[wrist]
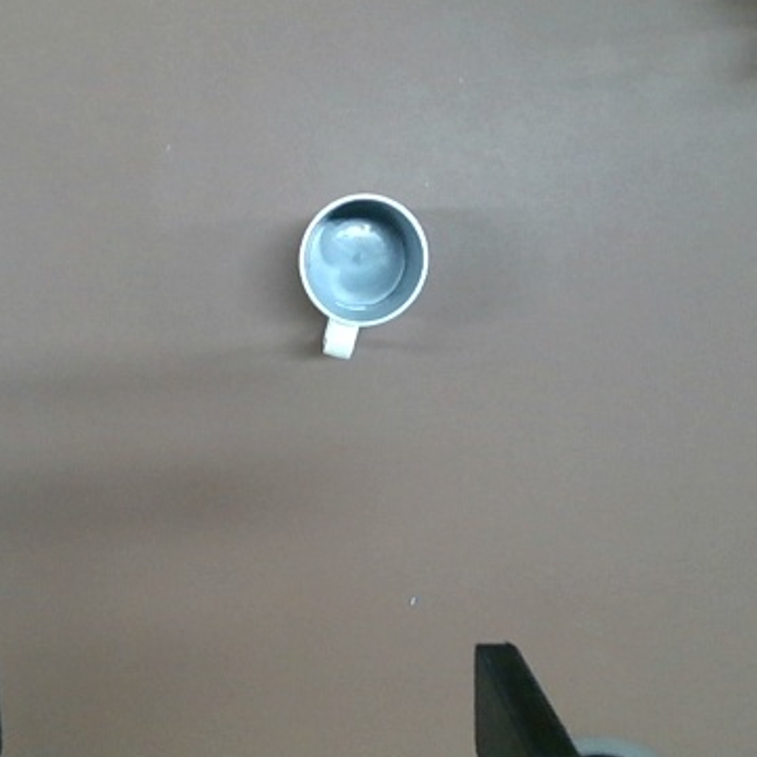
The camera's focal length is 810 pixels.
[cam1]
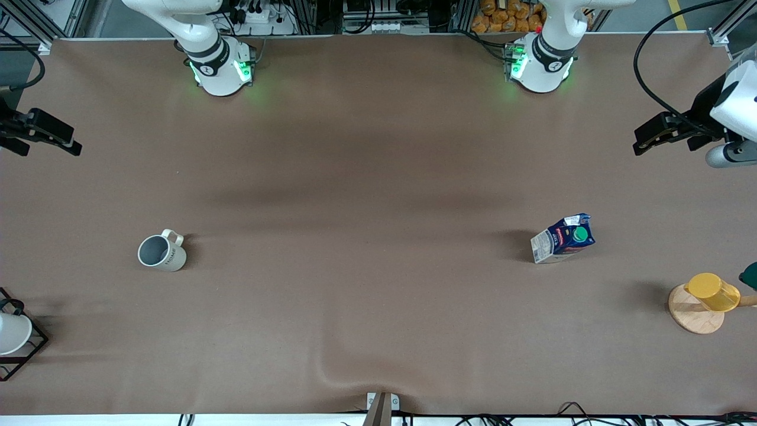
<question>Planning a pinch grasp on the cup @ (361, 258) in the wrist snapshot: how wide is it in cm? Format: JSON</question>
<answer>{"result_cm": 9.1}</answer>
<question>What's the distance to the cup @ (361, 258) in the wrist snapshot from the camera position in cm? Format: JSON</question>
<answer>{"result_cm": 60.8}</answer>
